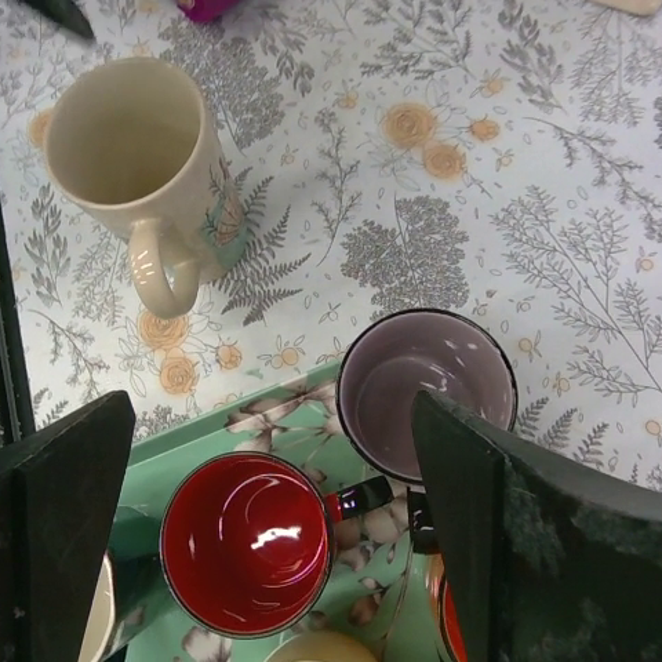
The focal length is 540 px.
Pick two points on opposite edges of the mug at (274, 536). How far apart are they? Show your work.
Actual span: about 8.5 cm
Edges: (189, 474), (328, 576)
Span in pixels = sqrt((328 - 189)^2 + (576 - 474)^2) = 172 px
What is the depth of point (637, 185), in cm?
36.8
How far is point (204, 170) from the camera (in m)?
0.285
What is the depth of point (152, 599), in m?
0.296
